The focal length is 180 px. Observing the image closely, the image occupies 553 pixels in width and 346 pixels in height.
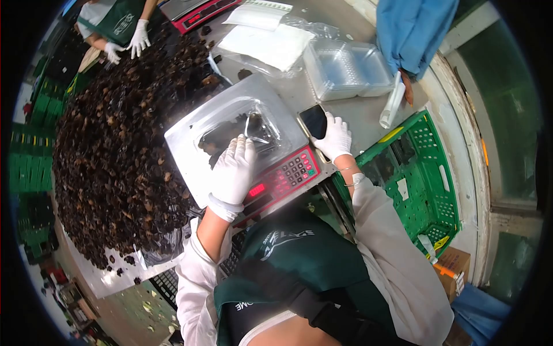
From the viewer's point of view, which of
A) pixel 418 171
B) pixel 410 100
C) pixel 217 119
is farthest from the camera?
pixel 418 171

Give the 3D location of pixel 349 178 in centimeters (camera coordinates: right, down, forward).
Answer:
(16.6, 1.9, 39.3)

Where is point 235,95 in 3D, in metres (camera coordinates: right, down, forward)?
(-0.102, -0.176, 0.383)

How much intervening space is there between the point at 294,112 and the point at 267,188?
0.23 m

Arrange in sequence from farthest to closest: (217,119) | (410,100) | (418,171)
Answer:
1. (418,171)
2. (410,100)
3. (217,119)

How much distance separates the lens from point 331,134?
430 millimetres

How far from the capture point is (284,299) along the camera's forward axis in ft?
0.57

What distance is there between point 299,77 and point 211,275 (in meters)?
0.58

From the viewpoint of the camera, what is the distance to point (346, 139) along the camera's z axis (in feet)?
1.40

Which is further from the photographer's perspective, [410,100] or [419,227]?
[419,227]

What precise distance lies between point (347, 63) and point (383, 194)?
0.39 m

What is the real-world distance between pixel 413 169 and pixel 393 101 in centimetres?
39.9

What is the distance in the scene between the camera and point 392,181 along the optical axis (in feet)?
2.15

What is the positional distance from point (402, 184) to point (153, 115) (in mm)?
976

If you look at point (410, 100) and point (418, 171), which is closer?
point (410, 100)

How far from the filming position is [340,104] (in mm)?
495

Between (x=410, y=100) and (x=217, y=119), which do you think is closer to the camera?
(x=217, y=119)

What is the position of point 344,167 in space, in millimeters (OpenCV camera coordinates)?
(156, -7, 405)

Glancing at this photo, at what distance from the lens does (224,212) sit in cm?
29.2

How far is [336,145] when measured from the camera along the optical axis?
42.1cm

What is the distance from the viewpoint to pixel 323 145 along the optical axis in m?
0.43

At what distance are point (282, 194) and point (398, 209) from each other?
0.58 m

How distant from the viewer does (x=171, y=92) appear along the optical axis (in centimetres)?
42.8
